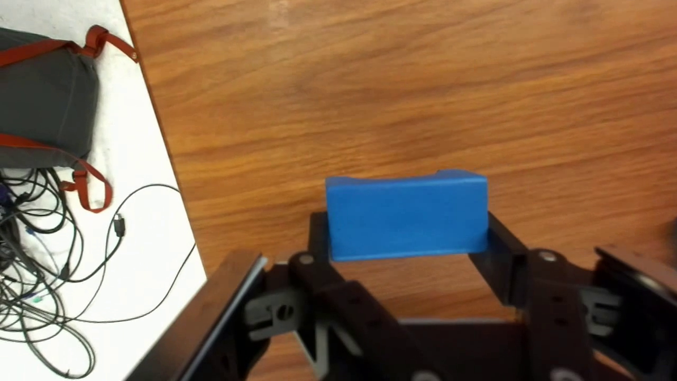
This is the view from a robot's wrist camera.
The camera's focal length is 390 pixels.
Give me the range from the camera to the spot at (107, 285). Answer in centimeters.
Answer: 116.8 cm
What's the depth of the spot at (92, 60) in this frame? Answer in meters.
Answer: 0.962 m
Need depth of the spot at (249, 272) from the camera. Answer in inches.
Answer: 4.4 in
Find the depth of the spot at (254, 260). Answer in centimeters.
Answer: 11.8 cm
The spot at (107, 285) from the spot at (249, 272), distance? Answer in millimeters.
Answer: 1277 mm
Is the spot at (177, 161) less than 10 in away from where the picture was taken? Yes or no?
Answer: Yes
